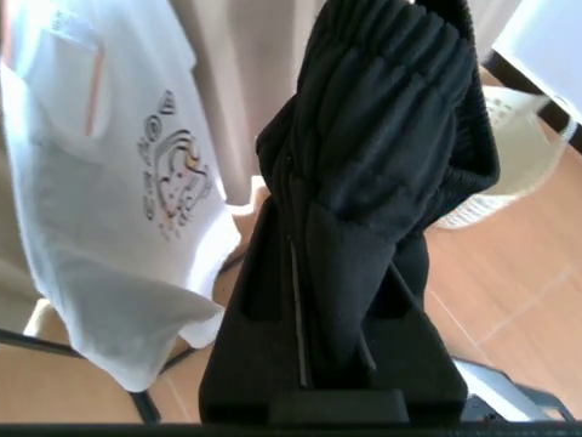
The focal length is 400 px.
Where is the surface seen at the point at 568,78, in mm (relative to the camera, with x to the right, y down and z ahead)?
(1007, -510, 1449)

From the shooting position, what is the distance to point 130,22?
423 millimetres

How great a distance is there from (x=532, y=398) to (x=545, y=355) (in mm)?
356

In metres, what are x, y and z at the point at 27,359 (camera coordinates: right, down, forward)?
(-0.815, 0.437, 1.189)

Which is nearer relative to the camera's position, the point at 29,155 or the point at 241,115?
the point at 29,155

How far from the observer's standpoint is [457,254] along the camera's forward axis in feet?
4.381

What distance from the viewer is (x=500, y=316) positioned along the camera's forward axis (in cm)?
125.1

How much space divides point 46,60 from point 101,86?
0.093 metres

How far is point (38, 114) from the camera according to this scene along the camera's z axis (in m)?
0.246

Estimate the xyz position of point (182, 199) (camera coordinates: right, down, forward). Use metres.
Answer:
(-0.178, -0.031, 0.646)

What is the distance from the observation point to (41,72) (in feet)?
0.849

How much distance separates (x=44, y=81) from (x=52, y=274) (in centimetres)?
13.1

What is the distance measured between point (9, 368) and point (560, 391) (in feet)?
5.418

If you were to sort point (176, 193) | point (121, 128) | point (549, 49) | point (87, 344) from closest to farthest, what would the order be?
point (87, 344), point (121, 128), point (176, 193), point (549, 49)

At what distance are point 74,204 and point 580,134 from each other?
69.03 inches

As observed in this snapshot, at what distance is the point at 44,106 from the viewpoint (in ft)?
0.843

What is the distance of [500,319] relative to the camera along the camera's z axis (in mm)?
1245

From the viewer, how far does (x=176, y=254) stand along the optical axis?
24.20 inches

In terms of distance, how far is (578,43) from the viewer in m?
1.364

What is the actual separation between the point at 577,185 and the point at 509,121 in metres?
0.418

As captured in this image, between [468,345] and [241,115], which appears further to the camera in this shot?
[468,345]

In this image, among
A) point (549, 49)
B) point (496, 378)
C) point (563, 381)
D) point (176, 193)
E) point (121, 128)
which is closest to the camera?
point (121, 128)
